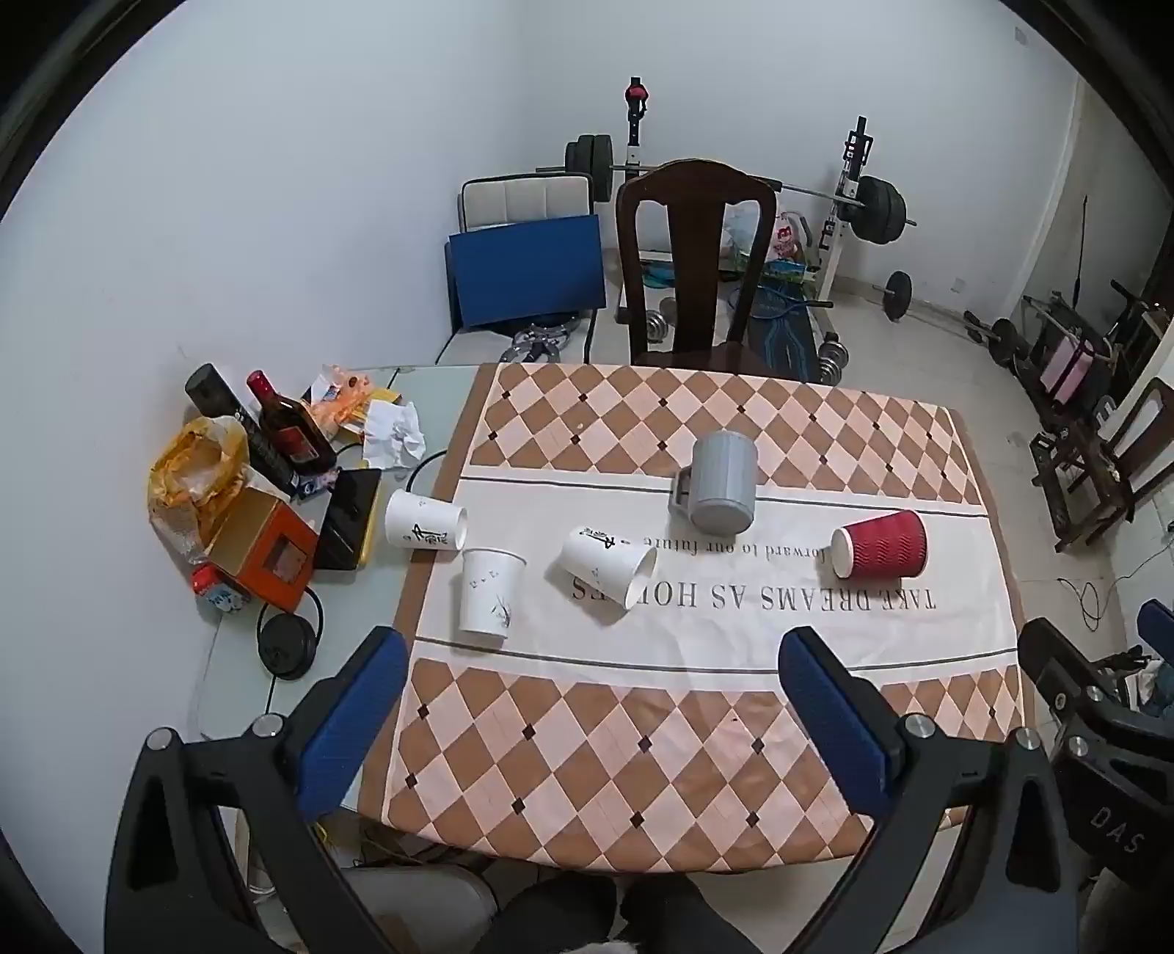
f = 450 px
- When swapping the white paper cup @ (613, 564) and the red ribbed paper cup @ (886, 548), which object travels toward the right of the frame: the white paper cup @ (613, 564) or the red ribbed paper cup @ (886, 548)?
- The white paper cup.
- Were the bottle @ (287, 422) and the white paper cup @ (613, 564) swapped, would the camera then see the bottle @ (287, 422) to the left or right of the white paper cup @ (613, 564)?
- Right.
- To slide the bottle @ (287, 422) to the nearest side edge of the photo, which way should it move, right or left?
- Left.
